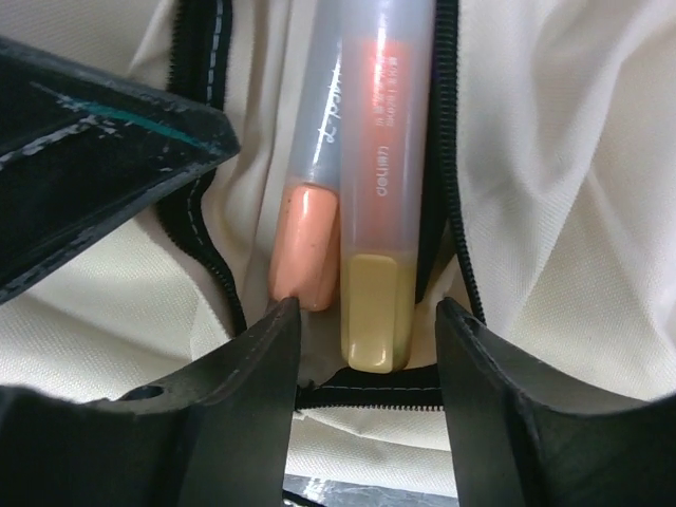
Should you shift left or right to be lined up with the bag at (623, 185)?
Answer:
right
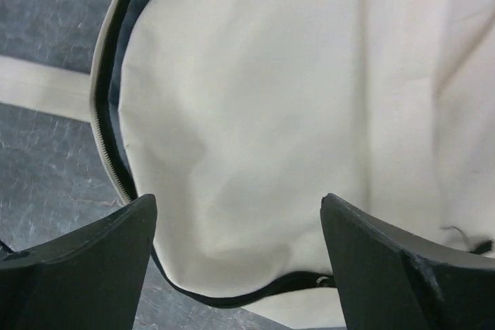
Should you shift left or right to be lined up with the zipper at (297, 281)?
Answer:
right
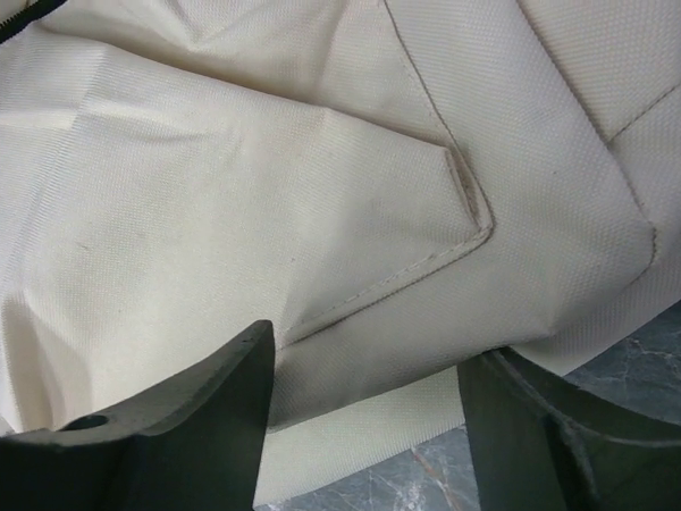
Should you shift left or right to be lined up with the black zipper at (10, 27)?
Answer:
left
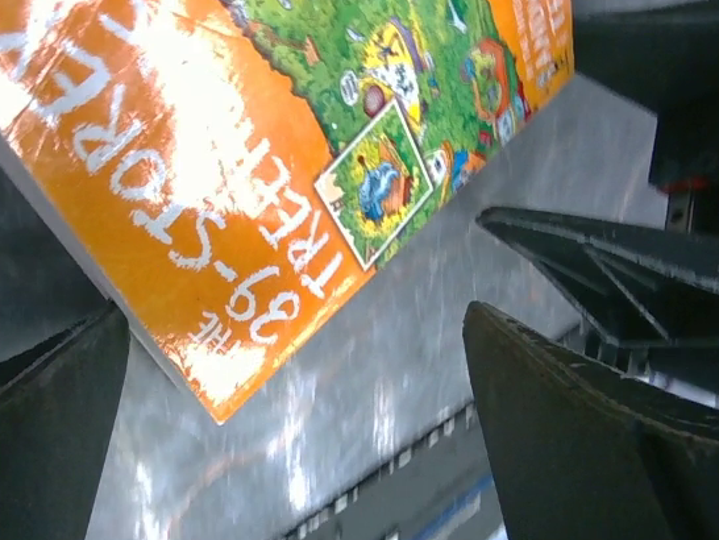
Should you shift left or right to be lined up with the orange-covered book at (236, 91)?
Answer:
left
